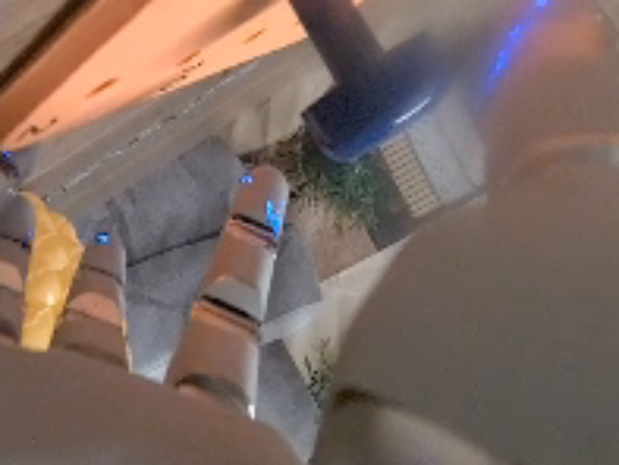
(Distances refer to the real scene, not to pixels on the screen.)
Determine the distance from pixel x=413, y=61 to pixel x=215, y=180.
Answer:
Roughly 48.8cm in a straight line.
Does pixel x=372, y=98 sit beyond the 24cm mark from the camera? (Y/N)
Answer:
N
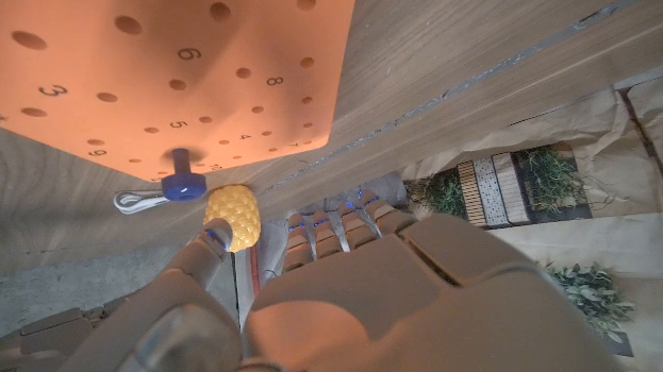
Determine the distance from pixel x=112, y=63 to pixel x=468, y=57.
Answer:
Roughly 26.1cm in a straight line.
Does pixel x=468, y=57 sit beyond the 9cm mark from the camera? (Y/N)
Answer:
Y
